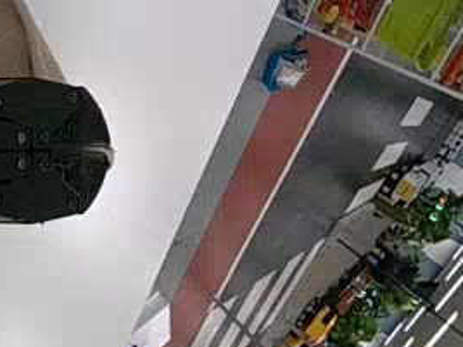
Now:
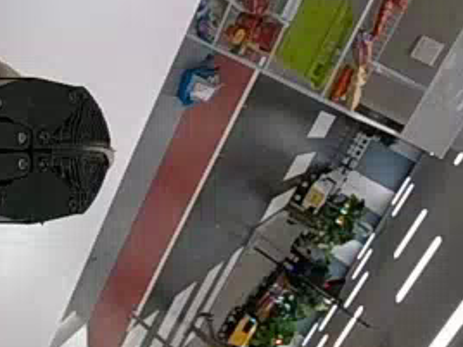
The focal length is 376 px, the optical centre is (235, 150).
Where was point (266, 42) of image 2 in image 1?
[364, 19]
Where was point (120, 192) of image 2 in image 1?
[203, 179]
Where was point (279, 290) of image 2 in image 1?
[361, 285]
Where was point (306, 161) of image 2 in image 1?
[398, 151]
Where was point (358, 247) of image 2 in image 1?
[454, 247]
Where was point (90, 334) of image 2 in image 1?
[173, 313]
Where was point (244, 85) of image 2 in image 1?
[334, 69]
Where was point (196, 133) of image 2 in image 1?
[280, 120]
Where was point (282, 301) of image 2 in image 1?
[364, 296]
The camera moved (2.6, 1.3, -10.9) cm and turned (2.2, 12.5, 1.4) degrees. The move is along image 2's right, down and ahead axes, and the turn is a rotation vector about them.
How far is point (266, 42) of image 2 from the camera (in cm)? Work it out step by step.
Match in image 1: (364, 19)
Lens distortion: small
Without the rotation = (364, 19) rotated by (-2.2, -12.5, -1.4) degrees = (274, 39)
Shift in x = 274 - 266 = 8 px, too small to triangulate
Estimated depth ≈ 168.5 cm
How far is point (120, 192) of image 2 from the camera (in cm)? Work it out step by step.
Match in image 1: (203, 179)
Lens distortion: small
Without the rotation = (203, 179) rotated by (-2.2, -12.5, -1.4) degrees = (118, 197)
Shift in y = 197 - 192 = 5 px, too small to triangulate
Estimated depth ≈ 239.2 cm
